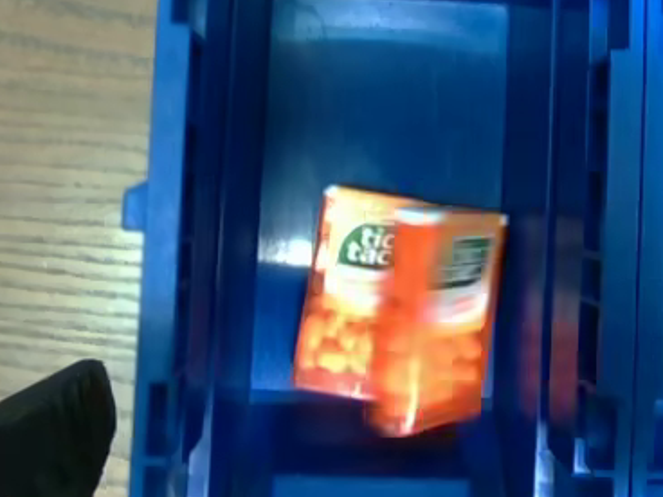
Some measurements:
[request] What's the along-axis gap between the gripper tips and the orange mint box near (399, 310)? Give it in cm. Number only.
[reply] 6.2
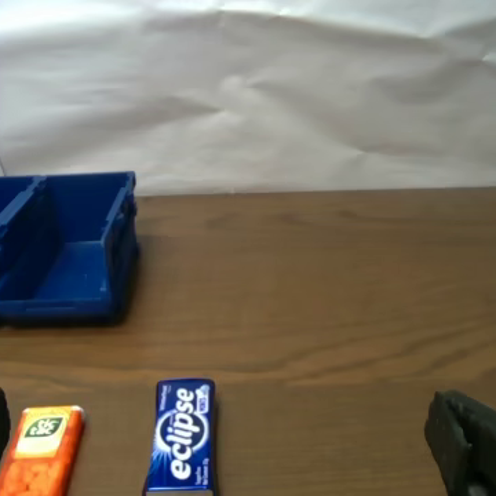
[request] What's the along-axis gap between the gripper tips and the orange box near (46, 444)? Give it in cm. Number only.
[reply] 10.4
